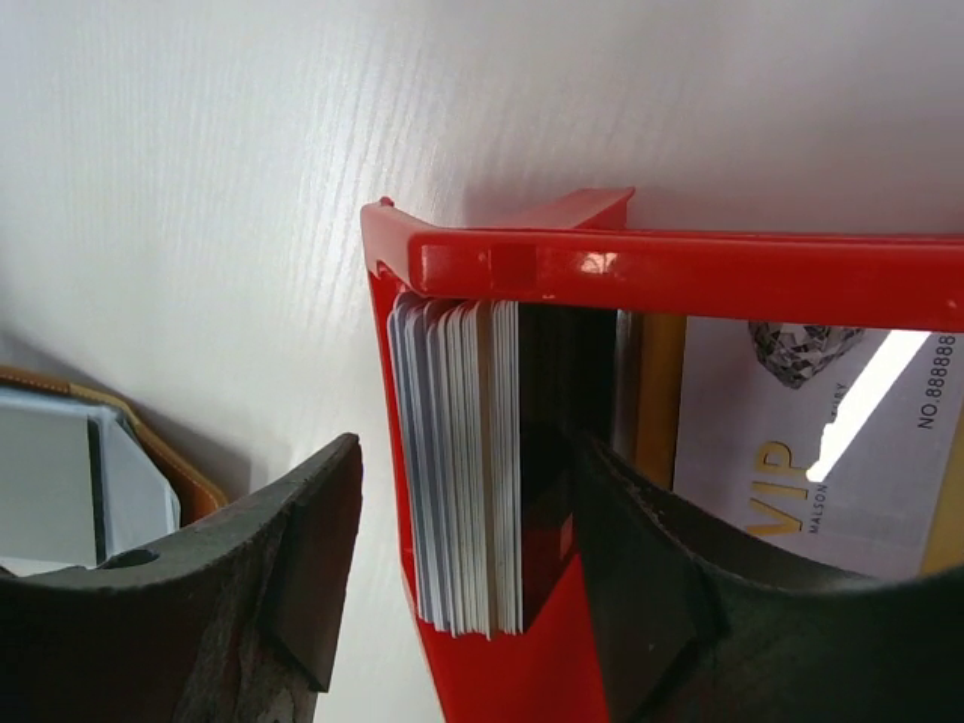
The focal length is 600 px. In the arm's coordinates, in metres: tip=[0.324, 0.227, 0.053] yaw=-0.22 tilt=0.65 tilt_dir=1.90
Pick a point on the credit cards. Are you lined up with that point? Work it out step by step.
Credit cards: pixel (458, 454)
Where the gripper would land, going straight down: (468, 438)
Offset right in the picture: about 0.009 m
Offset up in the picture: about 0.010 m (measured in the arm's xy plane; from this camera angle, the point appears below the landing spot)
Picture right, in the arm's axes = (cos(yaw), sin(yaw)) = (cos(-0.22), sin(-0.22)) = (0.976, -0.218)
Picture up, in the arm's axes = (-sin(yaw), cos(yaw)) = (0.218, 0.976)
Move = offset right * picture right + offset up * picture up = 0.009 * (0.976, -0.218) + 0.010 * (0.218, 0.976) = (0.011, 0.008) m
Goal = tip + move = (0.324, 0.227) + (0.011, 0.008) = (0.335, 0.235) m
Length of the move = sqrt(0.011^2 + 0.008^2) = 0.014 m
Lined up (within 0.02 m)? 0.014 < 0.02, so yes
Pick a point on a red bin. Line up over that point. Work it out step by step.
Red bin: pixel (678, 271)
Where the gripper would land, going straight down: (468, 438)
Offset right in the picture: about 0.047 m
Offset up in the picture: about 0.051 m
Picture right, in the arm's axes = (cos(yaw), sin(yaw)) = (cos(-0.22), sin(-0.22)) = (0.976, -0.218)
Picture up, in the arm's axes = (-sin(yaw), cos(yaw)) = (0.218, 0.976)
Move = offset right * picture right + offset up * picture up = 0.047 * (0.976, -0.218) + 0.051 * (0.218, 0.976) = (0.057, 0.040) m
Goal = tip + move = (0.324, 0.227) + (0.057, 0.040) = (0.381, 0.267) m
Length of the move = sqrt(0.057^2 + 0.040^2) = 0.070 m
Already lined up (within 0.02 m)? 0.070 >= 0.02, so no
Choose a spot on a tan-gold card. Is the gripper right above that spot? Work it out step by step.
Tan-gold card: pixel (651, 375)
Where the gripper would land, going straight down: (468, 438)
Offset right in the picture: about 0.040 m
Offset up in the picture: about 0.011 m
Picture right, in the arm's axes = (cos(yaw), sin(yaw)) = (cos(-0.22), sin(-0.22)) = (0.976, -0.218)
Picture up, in the arm's axes = (-sin(yaw), cos(yaw)) = (0.218, 0.976)
Move = offset right * picture right + offset up * picture up = 0.040 * (0.976, -0.218) + 0.011 * (0.218, 0.976) = (0.041, 0.002) m
Goal = tip + move = (0.324, 0.227) + (0.041, 0.002) = (0.365, 0.229) m
Length of the move = sqrt(0.041^2 + 0.002^2) = 0.041 m
Lined up (within 0.02 m)? 0.041 >= 0.02, so no
